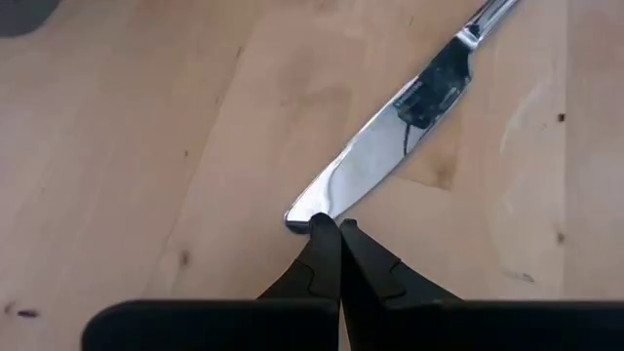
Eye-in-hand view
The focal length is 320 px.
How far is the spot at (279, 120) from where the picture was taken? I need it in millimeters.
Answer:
116
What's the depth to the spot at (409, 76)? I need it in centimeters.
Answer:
12.8
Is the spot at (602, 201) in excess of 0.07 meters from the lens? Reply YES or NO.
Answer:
YES
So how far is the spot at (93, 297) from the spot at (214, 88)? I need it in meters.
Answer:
0.079
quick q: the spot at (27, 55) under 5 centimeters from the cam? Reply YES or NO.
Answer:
NO
